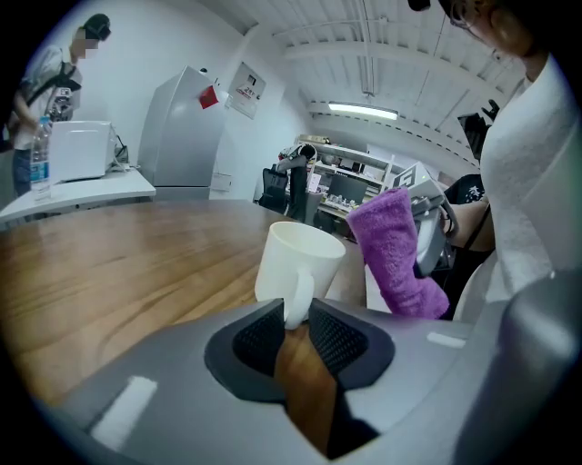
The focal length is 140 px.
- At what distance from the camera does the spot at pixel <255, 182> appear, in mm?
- around 2195mm
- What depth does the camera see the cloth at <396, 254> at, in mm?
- around 85mm
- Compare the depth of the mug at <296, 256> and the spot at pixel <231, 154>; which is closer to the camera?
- the mug at <296, 256>
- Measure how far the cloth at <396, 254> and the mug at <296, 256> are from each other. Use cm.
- around 8.6cm
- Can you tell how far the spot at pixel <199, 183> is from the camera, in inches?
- around 41.0in
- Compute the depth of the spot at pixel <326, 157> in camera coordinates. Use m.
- around 3.100m
